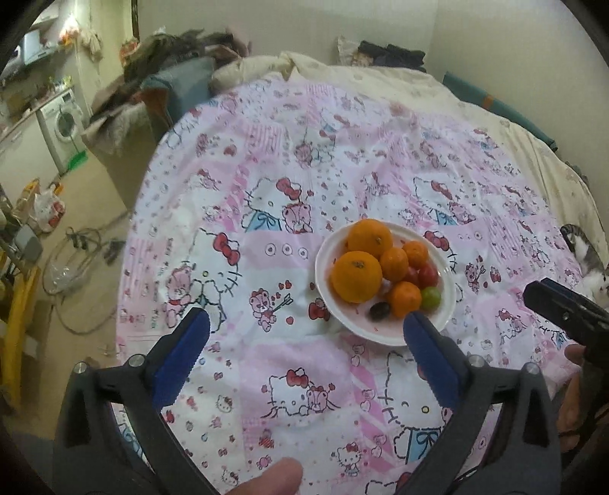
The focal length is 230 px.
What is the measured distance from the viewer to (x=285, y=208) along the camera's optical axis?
360 mm

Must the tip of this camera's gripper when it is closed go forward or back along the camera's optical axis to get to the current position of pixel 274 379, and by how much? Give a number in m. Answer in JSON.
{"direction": "forward", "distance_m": 0.081}

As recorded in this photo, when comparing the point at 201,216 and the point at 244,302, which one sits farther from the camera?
the point at 201,216

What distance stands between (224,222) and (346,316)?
0.674 feet

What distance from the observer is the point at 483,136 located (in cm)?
63.4

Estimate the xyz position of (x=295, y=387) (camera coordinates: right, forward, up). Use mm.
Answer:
(-10, 211, -147)

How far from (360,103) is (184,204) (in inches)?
26.76

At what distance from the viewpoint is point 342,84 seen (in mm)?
743

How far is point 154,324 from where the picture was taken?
0.754 ft

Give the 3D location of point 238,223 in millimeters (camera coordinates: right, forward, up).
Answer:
(-98, 328, 31)

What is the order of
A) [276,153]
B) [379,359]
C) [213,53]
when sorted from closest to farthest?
[379,359]
[276,153]
[213,53]

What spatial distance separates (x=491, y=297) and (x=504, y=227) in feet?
0.569

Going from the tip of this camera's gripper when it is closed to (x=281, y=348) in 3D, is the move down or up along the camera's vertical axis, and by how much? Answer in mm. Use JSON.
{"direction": "down", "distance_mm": 79}

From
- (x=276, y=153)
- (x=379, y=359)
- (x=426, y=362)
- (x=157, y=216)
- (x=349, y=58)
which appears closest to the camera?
(x=426, y=362)

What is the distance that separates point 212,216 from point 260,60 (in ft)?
2.645

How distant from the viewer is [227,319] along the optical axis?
0.240 m

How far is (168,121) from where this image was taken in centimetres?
36.7

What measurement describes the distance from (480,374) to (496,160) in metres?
0.886

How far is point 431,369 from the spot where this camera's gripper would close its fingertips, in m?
0.077

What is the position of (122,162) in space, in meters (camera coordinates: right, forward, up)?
(-0.618, 0.575, 0.277)

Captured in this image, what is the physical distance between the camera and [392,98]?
2.776ft

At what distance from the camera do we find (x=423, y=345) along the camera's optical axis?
8.4 cm

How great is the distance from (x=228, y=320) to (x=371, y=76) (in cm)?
133.4

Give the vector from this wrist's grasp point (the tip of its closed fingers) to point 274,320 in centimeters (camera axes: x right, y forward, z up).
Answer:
(-3.6, 12.9, -5.2)

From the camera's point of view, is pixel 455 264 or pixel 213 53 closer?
pixel 455 264

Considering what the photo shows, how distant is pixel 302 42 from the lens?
1.071 m
